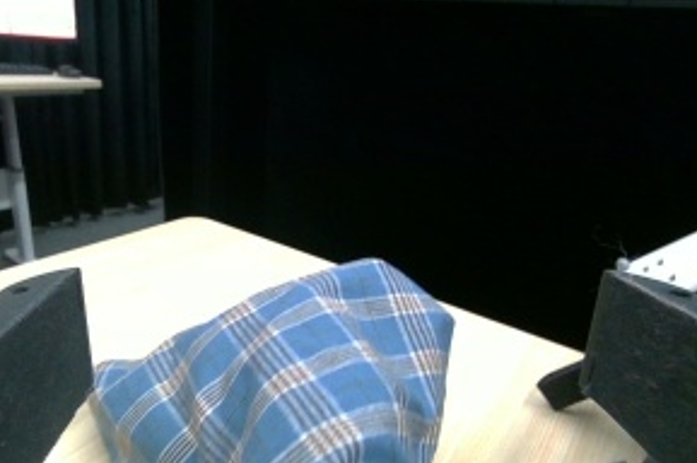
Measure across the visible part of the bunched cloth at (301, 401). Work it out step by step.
Real size ≈ 16.9 cm
Opposite edges: (97, 401), (442, 401)
Size in the image = 442 − 97 = 345 px
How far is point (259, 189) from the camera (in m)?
1.786
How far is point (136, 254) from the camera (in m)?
0.535
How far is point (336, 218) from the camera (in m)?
1.548
